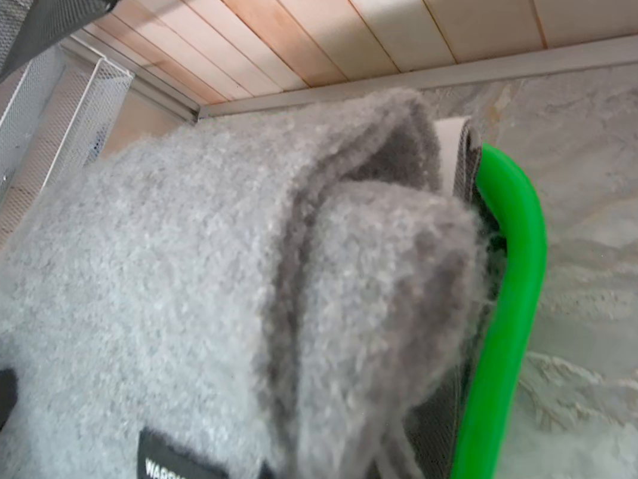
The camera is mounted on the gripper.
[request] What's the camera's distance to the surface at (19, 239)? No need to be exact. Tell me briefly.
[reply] That's 8 inches.
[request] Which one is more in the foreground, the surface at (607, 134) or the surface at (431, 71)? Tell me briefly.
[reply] I'd say the surface at (607, 134).
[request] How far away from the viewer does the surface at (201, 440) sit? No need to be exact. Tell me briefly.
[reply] It's about 5 inches away.
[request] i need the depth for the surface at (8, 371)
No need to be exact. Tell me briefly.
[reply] 8 inches.
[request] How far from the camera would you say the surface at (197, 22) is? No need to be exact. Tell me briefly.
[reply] Roughly 18 inches from the viewpoint.
